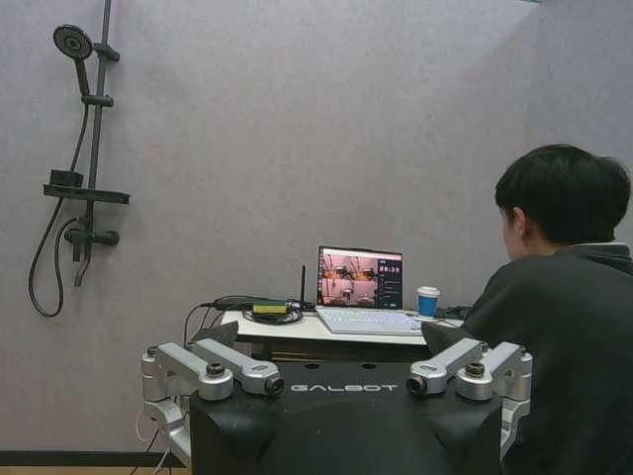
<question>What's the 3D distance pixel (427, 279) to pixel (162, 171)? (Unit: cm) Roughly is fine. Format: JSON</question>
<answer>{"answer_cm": 120}</answer>
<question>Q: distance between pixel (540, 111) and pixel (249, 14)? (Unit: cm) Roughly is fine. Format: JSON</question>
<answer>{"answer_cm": 128}</answer>
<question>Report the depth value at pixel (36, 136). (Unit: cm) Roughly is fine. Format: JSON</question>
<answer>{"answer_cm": 147}</answer>
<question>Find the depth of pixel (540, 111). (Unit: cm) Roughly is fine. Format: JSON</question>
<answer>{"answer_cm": 164}</answer>
